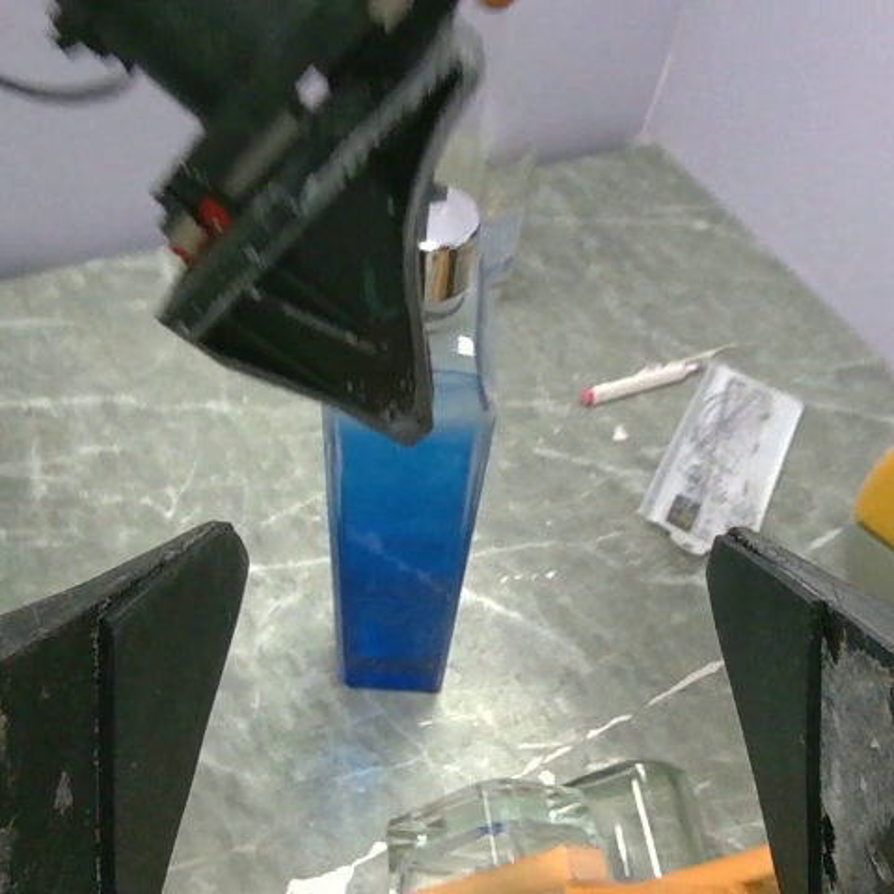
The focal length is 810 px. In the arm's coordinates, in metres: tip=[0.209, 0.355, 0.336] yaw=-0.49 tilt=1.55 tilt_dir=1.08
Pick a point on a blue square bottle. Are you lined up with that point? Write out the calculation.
Blue square bottle: at (401, 488)
Spot straight below the gripper: (417, 813)
Gap right in the picture ≈ -0.017 m
Gap up in the picture ≈ 0.106 m
Picture right, in the arm's axes = (cos(yaw), sin(yaw)) = (cos(-0.49), sin(-0.49)) = (0.882, -0.471)
Picture up, in the arm's axes = (-sin(yaw), cos(yaw)) = (0.471, 0.882)
Move = gap right * picture right + gap up * picture up = -0.017 * (0.882, -0.471) + 0.106 * (0.471, 0.882) = (0.035, 0.101) m
Target = tip + move = (0.209, 0.355) + (0.035, 0.101) = (0.244, 0.456) m
Length of the move = sqrt(0.035^2 + 0.101^2) = 0.107 m
Lined up (within 0.02 m)? 0.107 >= 0.02, so no
